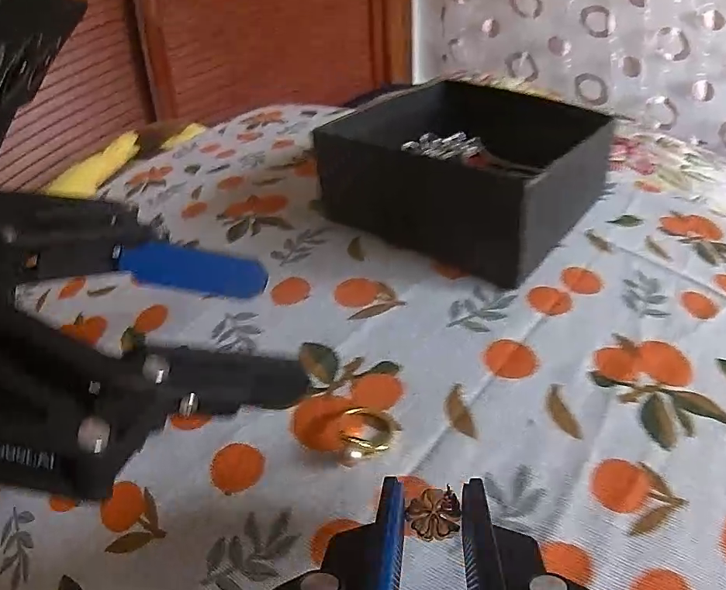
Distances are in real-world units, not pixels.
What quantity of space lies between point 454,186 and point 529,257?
4.6cm

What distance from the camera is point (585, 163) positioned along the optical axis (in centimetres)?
21.8

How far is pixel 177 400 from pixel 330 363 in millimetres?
84

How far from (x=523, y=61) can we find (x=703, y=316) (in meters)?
2.102

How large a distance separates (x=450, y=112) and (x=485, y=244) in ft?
0.493

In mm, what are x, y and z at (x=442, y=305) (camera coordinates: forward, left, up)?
(209, -35, -5)

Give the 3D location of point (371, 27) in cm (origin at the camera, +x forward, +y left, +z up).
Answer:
(123.7, 0.2, 78.3)

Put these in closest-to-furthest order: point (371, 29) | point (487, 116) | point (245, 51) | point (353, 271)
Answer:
point (353, 271), point (487, 116), point (245, 51), point (371, 29)

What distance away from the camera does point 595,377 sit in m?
0.167

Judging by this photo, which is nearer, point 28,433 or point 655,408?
point 28,433

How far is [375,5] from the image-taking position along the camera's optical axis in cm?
119.9

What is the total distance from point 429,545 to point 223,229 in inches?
8.93

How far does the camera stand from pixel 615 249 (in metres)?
0.231

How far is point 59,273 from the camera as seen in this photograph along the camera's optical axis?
147mm

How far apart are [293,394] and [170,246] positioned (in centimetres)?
7.8

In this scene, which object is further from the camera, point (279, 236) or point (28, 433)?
point (279, 236)

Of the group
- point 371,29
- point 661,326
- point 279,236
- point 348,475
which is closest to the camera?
point 348,475

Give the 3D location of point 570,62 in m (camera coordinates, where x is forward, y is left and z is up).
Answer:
(1.767, -0.841, 1.053)

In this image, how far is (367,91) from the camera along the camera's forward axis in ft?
4.369

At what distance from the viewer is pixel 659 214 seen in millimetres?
257

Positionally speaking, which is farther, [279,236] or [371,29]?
[371,29]

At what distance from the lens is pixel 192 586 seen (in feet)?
0.406

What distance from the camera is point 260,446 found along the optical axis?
0.534 feet
